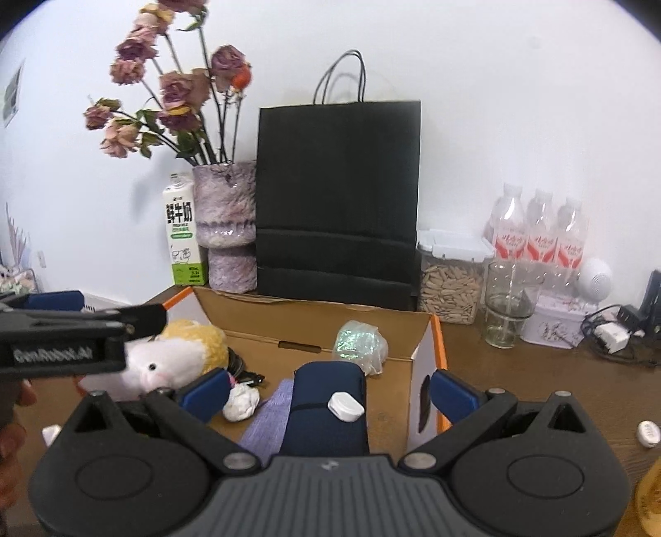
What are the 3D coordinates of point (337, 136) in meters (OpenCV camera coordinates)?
(0.009, -0.229, 0.394)

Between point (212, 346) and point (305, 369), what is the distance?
0.097 m

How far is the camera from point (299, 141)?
0.413 m

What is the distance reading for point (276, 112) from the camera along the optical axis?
15.93 inches

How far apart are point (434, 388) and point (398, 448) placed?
0.161 metres

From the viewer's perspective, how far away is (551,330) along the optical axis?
1.253ft

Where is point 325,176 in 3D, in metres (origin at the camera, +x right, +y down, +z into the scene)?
(-0.008, -0.176, 0.422)

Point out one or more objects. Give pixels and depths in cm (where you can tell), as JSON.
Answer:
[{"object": "iridescent packet", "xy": [360, 343], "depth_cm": 31.7}, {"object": "purple cloth", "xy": [269, 417], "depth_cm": 27.8}, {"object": "glass", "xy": [506, 308]}, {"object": "crumpled white wad", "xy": [242, 405], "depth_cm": 27.1}, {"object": "navy pouch", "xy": [329, 413], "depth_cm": 24.5}, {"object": "seed jar", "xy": [450, 281], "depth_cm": 43.0}]

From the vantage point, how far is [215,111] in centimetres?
44.4

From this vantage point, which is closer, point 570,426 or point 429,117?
point 570,426

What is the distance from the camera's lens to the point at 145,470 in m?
0.046

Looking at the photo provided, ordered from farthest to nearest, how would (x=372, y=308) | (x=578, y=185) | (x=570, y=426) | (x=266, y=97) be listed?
(x=266, y=97) > (x=578, y=185) > (x=372, y=308) > (x=570, y=426)

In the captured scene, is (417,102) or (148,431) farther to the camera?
(417,102)

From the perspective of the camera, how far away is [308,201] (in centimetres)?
44.4

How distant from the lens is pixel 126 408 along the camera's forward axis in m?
0.074

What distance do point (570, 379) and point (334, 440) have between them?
1.101 ft

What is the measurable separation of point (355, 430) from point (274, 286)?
12.82 inches

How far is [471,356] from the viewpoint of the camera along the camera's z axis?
1.247 ft
